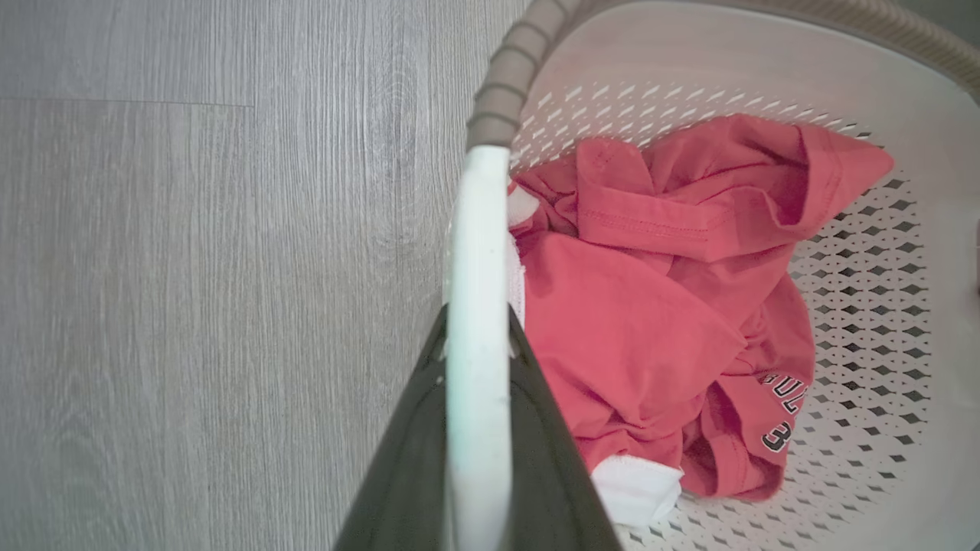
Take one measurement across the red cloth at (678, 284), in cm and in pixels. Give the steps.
Physical span ≈ 17.5 cm
Edges: (641, 457), (715, 119)
Apparent span = √((715 − 641)² + (457 − 119)²) = 346 px
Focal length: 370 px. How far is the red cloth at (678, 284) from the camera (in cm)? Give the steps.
Distance = focal length × physical span / apparent span = 370 × 17.5 / 346 = 18.7 cm
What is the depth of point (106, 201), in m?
0.248
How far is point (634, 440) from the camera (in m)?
0.191
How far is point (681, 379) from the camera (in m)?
0.179
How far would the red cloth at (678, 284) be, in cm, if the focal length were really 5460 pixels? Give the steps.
Distance = focal length × physical span / apparent span = 5460 × 17.5 / 346 = 276.2 cm
